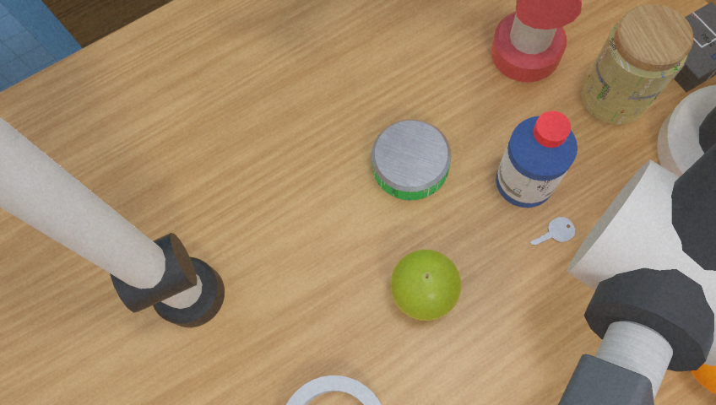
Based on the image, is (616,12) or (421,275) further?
(616,12)

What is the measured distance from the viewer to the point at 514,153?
0.558m

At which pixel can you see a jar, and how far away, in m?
[637,63], 0.558 m

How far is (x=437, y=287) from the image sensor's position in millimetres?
550

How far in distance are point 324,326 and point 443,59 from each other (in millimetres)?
341

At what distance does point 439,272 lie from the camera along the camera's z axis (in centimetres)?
55.5

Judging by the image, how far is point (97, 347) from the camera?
0.616 m

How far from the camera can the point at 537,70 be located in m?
0.660

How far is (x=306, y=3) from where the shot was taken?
746 millimetres

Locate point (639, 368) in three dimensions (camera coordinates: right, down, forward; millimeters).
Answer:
(183, 108, 385)

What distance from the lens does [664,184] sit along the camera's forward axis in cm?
41.6

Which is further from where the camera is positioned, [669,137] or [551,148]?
[669,137]

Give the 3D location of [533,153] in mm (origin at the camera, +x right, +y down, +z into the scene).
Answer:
(160, -44, 543)

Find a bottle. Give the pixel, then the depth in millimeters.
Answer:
(536,159), 544 millimeters

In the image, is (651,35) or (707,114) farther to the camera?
(707,114)

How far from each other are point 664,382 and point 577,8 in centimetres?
36.6

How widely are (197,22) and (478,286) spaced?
47.2cm

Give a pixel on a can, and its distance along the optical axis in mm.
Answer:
[410,159], 626 mm

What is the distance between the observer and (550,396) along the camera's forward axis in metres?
0.570

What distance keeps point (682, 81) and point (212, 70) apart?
21.42 inches

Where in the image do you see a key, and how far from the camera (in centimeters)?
(557, 231), 62.0 centimeters
